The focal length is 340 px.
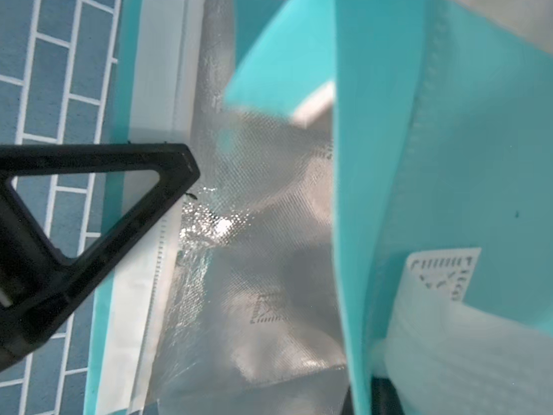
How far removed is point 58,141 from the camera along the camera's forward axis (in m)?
0.574

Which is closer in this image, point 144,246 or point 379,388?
point 379,388

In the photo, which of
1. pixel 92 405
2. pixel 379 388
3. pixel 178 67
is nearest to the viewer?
pixel 379 388

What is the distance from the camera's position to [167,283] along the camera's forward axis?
20.0cm

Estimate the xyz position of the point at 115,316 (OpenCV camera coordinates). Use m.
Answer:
(-0.076, 0.050, 0.194)

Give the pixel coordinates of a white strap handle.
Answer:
(528, 372)

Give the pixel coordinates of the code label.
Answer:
(443, 277)

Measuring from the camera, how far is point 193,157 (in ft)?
0.604

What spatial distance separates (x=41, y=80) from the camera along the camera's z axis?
1.796 ft

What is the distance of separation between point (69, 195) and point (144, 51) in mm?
498

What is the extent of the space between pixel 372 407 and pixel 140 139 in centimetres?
14.2

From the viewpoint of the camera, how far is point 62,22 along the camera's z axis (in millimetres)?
539

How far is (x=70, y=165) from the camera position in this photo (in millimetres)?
140

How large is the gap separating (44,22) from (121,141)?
47.7cm

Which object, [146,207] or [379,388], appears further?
[146,207]

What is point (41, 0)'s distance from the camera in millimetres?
525

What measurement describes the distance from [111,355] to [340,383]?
0.158m

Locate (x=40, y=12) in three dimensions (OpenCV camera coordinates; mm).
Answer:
(-294, -238, 528)

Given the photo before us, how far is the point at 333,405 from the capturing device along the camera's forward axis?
258mm
